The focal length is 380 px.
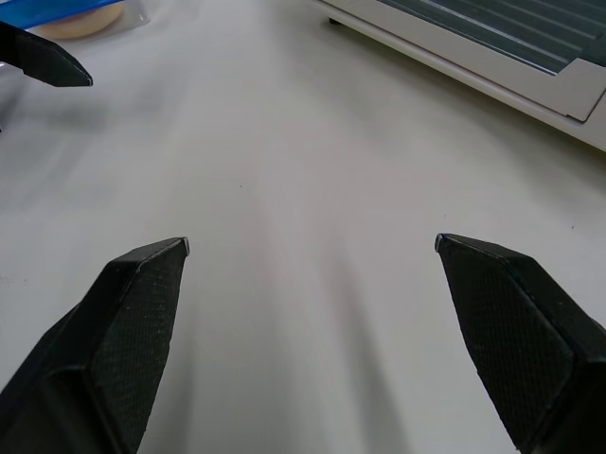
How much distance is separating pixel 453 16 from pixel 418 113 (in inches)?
3.01

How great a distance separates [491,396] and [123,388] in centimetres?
7.0

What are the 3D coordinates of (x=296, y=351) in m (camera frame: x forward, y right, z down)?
(0.158, 0.000, 0.053)

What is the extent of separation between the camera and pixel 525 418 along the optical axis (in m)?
0.07

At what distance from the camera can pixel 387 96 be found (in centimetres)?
26.1

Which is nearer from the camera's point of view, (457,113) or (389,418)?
(389,418)

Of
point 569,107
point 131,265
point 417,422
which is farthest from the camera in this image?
point 569,107

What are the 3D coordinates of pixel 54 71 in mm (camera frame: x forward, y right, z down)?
(238, -154, -98)

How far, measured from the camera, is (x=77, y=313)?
63 millimetres

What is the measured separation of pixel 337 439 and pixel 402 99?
0.695 feet

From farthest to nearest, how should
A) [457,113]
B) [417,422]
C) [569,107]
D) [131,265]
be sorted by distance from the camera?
[457,113], [569,107], [417,422], [131,265]

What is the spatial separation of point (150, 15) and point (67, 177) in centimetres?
24.9

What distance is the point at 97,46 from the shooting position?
0.37 m

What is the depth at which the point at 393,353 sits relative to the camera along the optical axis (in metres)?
0.15

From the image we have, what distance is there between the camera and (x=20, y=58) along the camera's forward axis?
0.768 feet

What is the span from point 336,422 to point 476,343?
0.08 metres

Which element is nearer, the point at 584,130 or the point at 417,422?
the point at 417,422

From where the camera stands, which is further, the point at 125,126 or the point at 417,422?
the point at 125,126

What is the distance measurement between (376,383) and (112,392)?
0.11 metres

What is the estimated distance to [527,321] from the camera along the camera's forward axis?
0.215 feet

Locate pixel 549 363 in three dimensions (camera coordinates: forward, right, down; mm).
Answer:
(61, 41, 23)

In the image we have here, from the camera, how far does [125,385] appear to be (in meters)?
0.07

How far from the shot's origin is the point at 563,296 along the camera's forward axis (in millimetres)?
66
